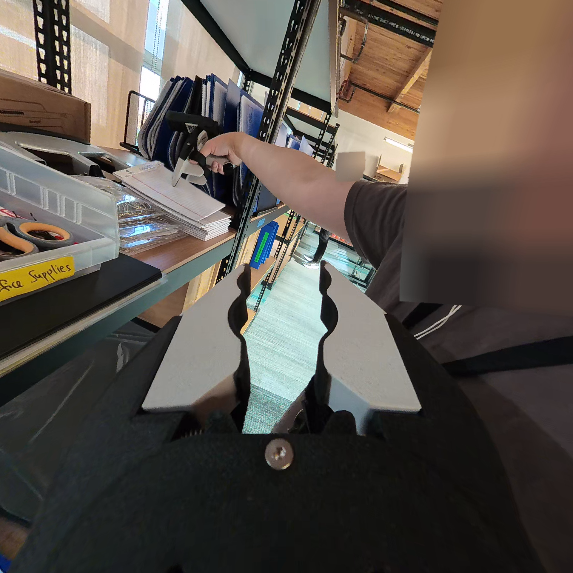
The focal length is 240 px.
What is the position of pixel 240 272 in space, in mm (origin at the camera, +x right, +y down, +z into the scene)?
(-23, -7, 121)

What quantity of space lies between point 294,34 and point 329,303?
67.0cm

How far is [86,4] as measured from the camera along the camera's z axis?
682mm

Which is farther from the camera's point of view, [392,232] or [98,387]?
[98,387]

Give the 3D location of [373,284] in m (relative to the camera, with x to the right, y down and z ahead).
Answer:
(0.131, -0.002, 0.361)

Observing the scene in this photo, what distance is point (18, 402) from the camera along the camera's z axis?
0.566 m

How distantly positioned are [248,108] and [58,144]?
1.429 feet

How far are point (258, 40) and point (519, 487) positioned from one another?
5.058 feet

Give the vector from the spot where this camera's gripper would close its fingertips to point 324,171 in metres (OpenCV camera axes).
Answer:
(0.072, -0.200, 0.297)

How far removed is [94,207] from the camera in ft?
0.978

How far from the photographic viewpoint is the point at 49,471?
0.489 metres

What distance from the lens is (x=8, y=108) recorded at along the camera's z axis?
491mm

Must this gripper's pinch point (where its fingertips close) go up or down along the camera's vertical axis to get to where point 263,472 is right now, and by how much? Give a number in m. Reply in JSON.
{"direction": "down", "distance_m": 0.051}

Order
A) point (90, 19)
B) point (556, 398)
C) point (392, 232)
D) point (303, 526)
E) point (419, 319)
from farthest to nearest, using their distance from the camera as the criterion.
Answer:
point (90, 19) > point (392, 232) > point (419, 319) > point (556, 398) > point (303, 526)

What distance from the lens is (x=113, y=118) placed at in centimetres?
88.7

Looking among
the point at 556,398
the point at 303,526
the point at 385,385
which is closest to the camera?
the point at 303,526

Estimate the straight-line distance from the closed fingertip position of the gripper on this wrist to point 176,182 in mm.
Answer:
549

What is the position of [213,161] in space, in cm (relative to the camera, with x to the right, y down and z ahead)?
(-17.8, -30.4, 58.6)

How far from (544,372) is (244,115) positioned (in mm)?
734

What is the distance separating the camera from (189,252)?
0.481m

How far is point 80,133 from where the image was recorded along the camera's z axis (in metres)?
0.645

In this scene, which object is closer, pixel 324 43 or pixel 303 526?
pixel 303 526

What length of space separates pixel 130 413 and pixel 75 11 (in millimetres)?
1131

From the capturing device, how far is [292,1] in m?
0.699

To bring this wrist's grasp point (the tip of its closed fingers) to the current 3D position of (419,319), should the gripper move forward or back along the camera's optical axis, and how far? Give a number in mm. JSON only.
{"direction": "forward", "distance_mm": 123}

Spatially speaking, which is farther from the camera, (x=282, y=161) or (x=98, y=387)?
(x=98, y=387)

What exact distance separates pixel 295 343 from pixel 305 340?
140mm
